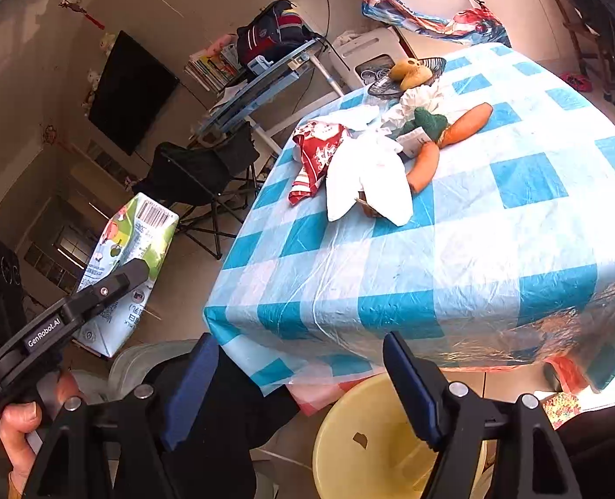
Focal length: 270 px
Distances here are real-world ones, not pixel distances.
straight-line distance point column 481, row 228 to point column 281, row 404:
14.5 inches
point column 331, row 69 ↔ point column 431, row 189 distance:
50.6 inches
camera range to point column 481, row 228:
6.0 inches
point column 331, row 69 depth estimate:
45.2 inches
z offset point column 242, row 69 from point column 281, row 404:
37.3 inches
